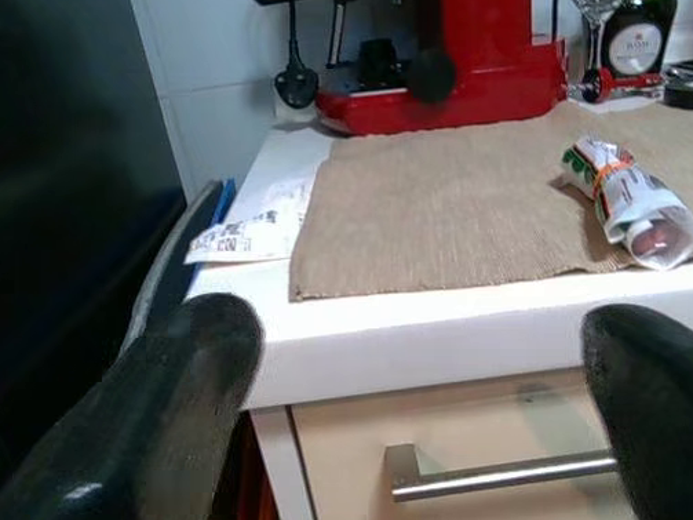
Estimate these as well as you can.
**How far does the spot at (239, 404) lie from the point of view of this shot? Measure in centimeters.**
About 10.0 centimeters

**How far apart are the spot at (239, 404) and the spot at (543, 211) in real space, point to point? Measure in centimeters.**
About 27.8 centimeters

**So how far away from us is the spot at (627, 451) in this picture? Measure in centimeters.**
About 8.6 centimeters

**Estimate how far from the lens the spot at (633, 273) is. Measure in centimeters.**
About 26.1 centimeters

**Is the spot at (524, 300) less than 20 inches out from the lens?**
Yes

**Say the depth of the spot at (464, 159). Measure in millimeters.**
About 464 millimeters

